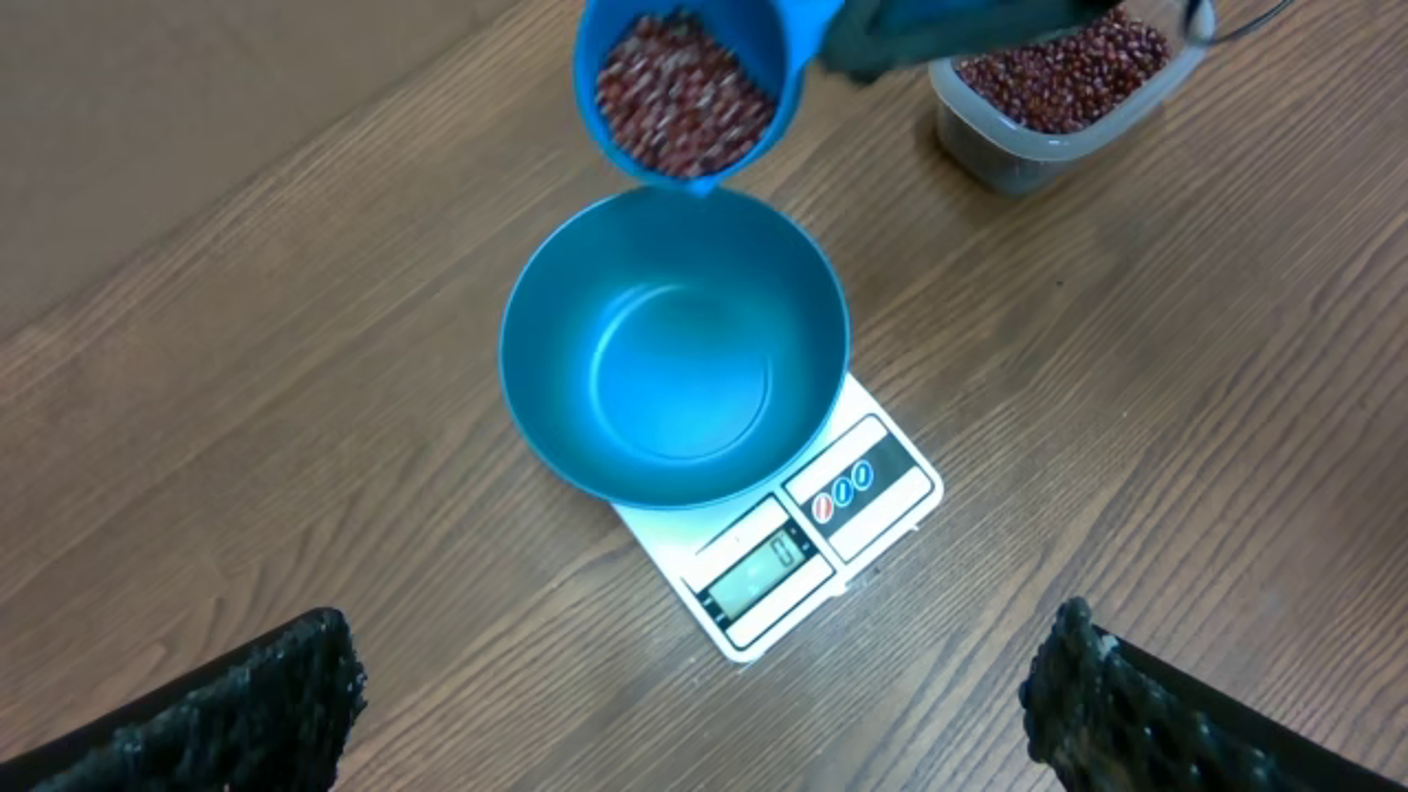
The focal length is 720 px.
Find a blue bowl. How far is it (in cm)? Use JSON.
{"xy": [676, 337], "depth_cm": 41.3}
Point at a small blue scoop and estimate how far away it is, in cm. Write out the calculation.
Position in the image: (771, 31)
Edges: (577, 96), (799, 96)
Size in pixels = 799 - 577 = 222 px
Actual size ~ 8.7 cm
Depth = focal length * actual size / size in pixels = 720 * 8.7 / 222 = 28.2 cm
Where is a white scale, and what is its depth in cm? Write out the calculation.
Position in the image: (760, 553)
Edges: (676, 590), (891, 423)
Size in pixels = sqrt((891 - 676)**2 + (590 - 423)**2) = 272 px
Actual size ~ 15.1 cm
Depth = focal length * actual size / size in pixels = 720 * 15.1 / 272 = 40.0 cm
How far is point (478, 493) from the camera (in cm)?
42.6
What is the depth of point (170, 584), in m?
0.420
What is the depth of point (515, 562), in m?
0.411
